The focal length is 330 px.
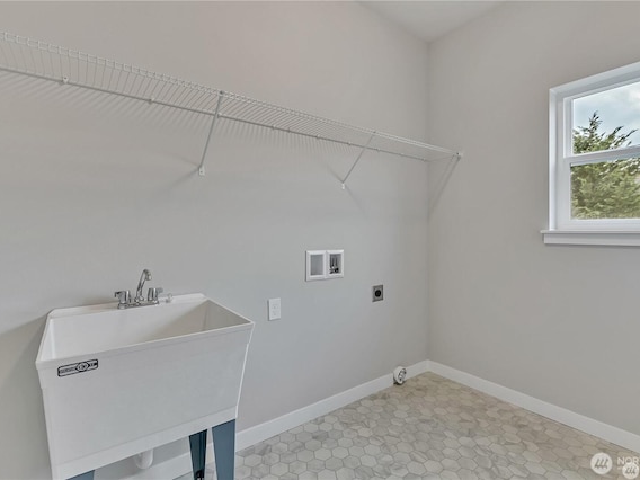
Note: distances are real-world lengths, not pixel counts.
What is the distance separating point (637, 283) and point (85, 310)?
2.52 m

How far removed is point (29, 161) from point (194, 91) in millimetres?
680

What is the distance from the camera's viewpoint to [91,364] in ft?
3.04

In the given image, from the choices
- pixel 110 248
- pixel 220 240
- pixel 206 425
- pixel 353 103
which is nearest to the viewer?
pixel 206 425

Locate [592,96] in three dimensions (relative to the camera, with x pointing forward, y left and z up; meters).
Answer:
(1.83, -1.58, 0.83)

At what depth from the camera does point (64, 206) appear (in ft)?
4.24

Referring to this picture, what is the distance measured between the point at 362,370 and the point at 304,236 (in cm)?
101

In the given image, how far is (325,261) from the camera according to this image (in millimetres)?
2006

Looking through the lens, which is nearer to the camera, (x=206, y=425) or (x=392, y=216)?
(x=206, y=425)

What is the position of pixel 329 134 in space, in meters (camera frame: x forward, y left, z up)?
(2.01, -0.06, 0.64)

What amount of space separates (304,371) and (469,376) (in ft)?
4.14

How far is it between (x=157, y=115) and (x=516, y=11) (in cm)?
226

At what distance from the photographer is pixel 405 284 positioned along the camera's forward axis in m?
2.46

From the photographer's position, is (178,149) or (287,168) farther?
(287,168)

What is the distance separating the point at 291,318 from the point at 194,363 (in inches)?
32.6

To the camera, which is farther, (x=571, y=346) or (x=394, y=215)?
(x=394, y=215)

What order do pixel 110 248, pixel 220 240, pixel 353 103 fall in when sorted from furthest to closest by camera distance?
pixel 353 103 → pixel 220 240 → pixel 110 248

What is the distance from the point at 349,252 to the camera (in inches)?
83.9

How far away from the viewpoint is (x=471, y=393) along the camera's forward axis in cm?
223

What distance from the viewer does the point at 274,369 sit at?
1.81 meters

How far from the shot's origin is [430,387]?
2330mm

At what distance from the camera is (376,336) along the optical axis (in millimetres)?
2288

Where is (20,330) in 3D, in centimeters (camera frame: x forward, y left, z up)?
(122, 106, -32)
